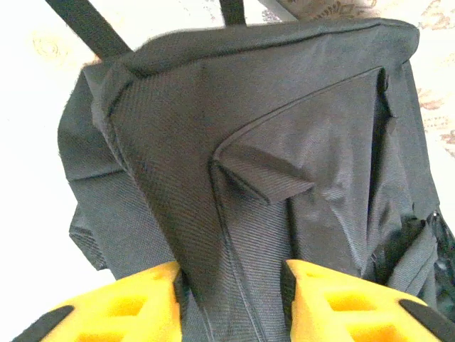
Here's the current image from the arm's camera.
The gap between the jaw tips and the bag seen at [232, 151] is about 5.2cm.
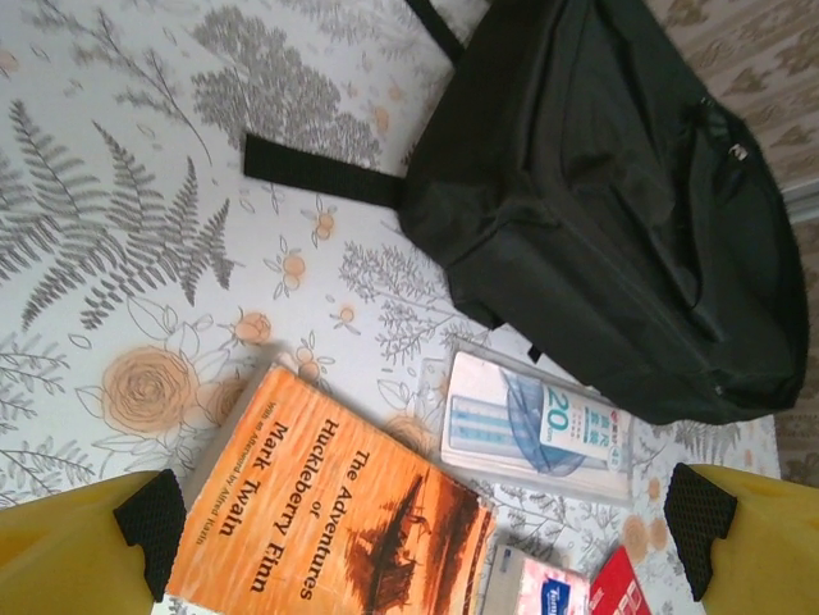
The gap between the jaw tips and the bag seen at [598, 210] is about 24.4cm.
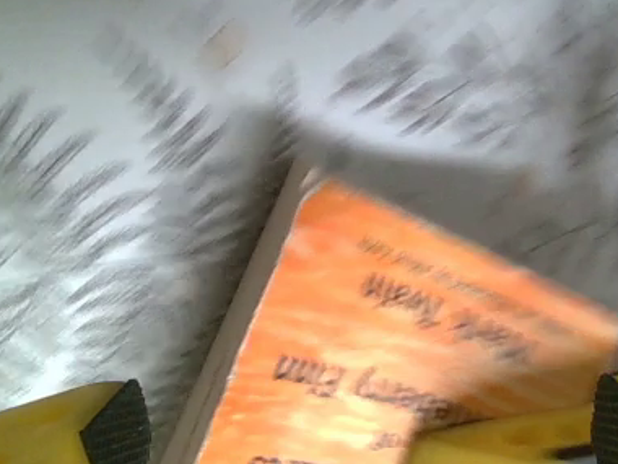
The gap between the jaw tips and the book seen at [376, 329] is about 6.2cm.
